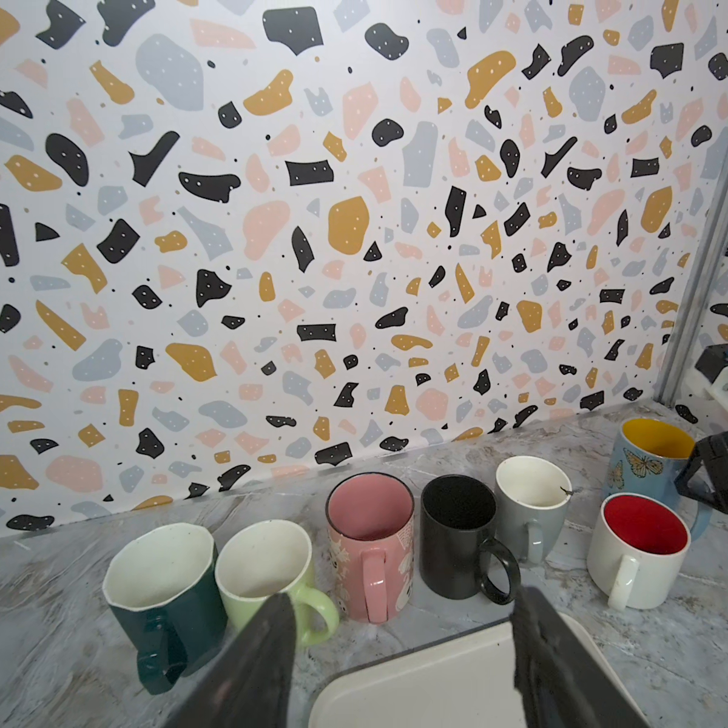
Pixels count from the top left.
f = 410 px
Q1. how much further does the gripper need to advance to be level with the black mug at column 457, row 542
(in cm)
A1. 23.7

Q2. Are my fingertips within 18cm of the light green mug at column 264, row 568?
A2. No

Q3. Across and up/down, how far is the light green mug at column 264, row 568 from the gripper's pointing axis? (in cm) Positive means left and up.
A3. (13.6, -24.9)

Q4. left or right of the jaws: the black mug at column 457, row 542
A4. right

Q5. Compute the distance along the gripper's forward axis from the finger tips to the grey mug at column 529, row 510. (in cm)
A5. 25.9

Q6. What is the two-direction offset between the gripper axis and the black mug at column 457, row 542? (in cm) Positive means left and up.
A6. (-5.6, -22.9)

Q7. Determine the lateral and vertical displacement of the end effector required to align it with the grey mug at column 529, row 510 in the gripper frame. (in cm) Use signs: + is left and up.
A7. (-13.3, -21.2)

